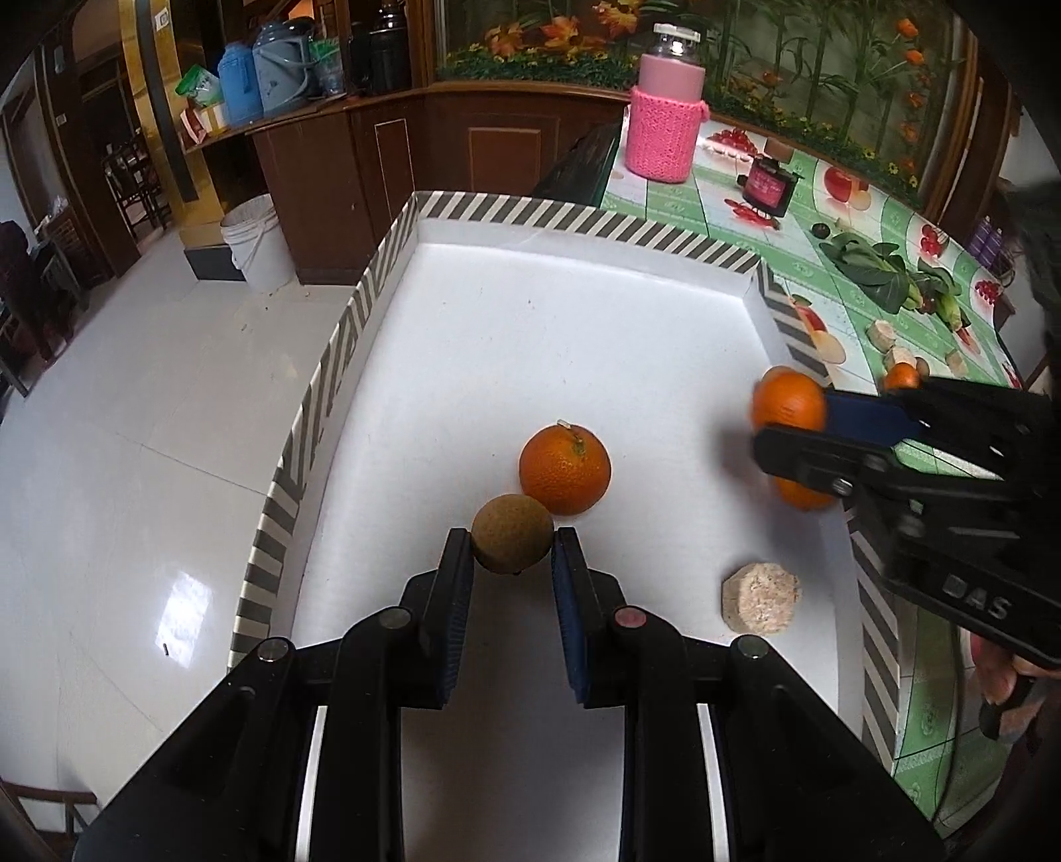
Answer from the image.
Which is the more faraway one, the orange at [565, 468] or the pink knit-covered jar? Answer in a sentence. The pink knit-covered jar is the farther one.
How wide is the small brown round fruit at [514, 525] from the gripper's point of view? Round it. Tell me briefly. roughly 0.02 metres
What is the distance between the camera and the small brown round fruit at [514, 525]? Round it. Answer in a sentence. It's about 0.11 metres away.
